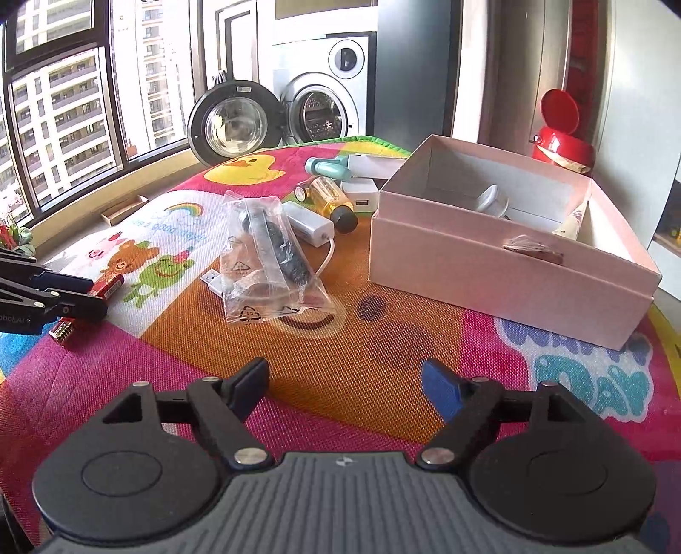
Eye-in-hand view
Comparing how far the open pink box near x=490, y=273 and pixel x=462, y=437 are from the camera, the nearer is pixel x=462, y=437.
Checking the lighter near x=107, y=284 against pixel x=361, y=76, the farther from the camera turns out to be pixel x=361, y=76.
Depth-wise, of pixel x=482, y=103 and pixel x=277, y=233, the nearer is pixel x=277, y=233.
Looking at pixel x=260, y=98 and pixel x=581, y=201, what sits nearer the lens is pixel x=581, y=201.
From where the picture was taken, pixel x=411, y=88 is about 1032 mm away.
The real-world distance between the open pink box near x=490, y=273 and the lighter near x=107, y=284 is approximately 278 mm.
